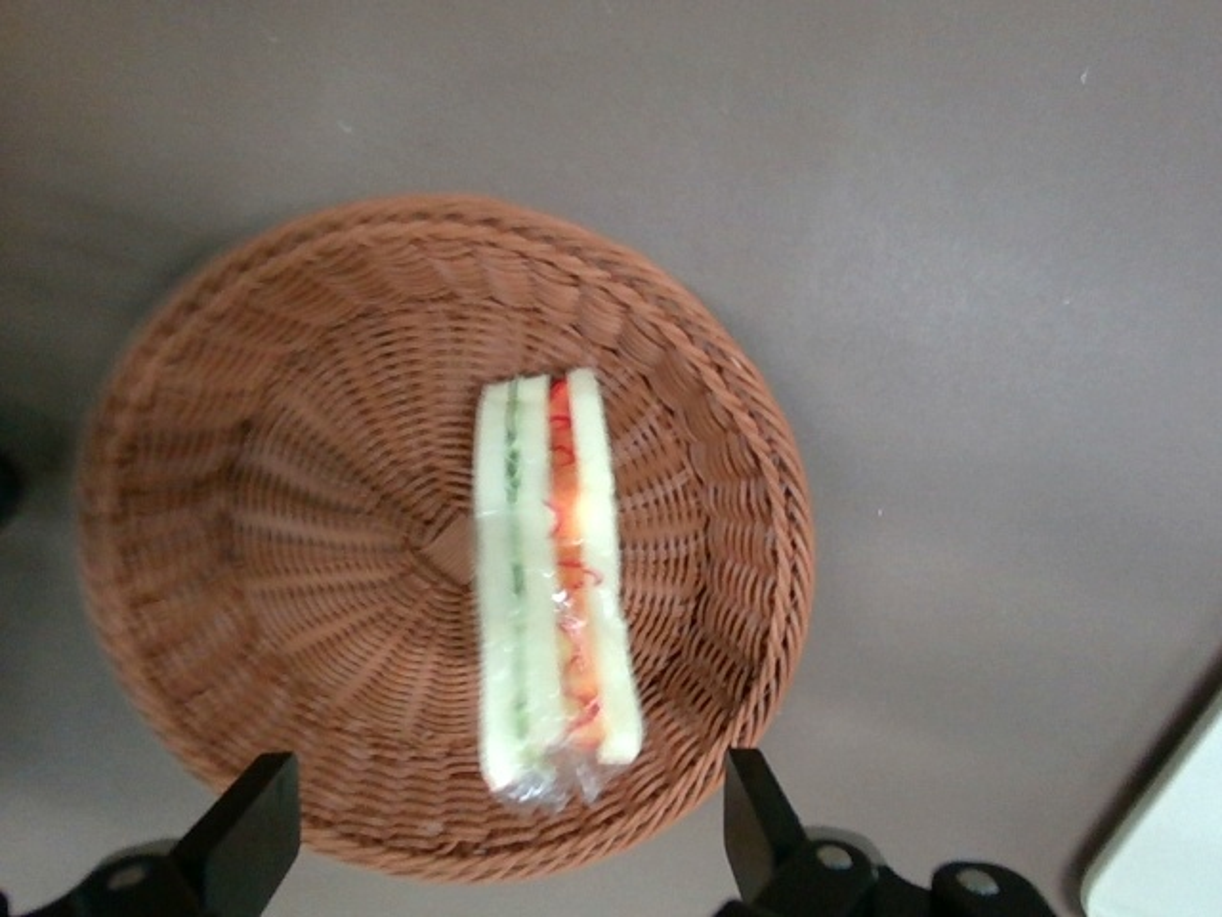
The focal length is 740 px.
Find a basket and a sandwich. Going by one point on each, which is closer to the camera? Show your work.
Basket: at (210, 497), depth ~ 32.1 cm
Sandwich: at (548, 591), depth ~ 25.4 cm
Depths: 25.4 < 32.1
Closer: sandwich
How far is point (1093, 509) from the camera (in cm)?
34.4
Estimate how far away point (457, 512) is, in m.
0.326
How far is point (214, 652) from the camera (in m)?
0.328
